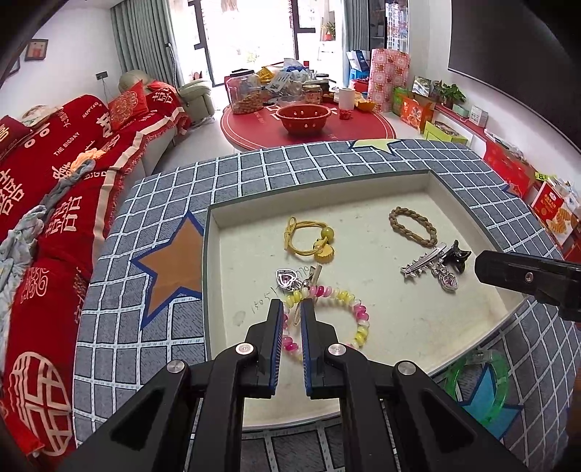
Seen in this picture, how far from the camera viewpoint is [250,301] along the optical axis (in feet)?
0.63

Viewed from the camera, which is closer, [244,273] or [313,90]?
[244,273]

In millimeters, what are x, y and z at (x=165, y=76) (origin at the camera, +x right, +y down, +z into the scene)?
(-1694, -2272, 1938)

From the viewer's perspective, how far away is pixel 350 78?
2372mm

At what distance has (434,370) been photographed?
111 mm

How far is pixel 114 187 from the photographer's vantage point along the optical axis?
75.0 centimetres

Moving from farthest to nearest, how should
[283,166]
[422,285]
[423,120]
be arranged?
[423,120] → [283,166] → [422,285]

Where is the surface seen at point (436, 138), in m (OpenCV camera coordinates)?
(1.224, -0.939, 1.457)

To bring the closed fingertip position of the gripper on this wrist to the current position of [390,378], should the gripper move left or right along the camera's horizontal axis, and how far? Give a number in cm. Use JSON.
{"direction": "right", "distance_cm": 3.4}

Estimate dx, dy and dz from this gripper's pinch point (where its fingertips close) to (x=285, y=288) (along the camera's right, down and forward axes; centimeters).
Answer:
(-0.7, 0.0, 6.1)

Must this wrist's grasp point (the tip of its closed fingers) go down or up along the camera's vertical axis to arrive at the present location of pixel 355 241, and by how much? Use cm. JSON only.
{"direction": "up", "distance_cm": 4.2}

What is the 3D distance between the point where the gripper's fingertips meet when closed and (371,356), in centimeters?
8.1

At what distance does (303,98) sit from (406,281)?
996 mm

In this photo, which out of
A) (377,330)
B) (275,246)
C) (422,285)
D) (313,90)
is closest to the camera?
(377,330)

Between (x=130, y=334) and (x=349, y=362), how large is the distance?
21.9 cm

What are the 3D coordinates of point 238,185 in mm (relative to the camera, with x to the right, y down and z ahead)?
(-79, -91, 307)

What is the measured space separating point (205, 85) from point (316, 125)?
1.97 metres

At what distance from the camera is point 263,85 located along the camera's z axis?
102.8 cm

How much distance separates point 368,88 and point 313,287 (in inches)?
106.48

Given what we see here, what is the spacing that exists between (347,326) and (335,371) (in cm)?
10.6

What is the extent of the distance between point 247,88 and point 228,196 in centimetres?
109.0

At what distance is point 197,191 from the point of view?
31.0cm

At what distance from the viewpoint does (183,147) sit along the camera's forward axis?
173.1cm

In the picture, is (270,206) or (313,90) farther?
(313,90)

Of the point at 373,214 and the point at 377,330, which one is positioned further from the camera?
the point at 373,214

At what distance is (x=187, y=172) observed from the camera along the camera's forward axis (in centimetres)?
34.9

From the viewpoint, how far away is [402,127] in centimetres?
175.5
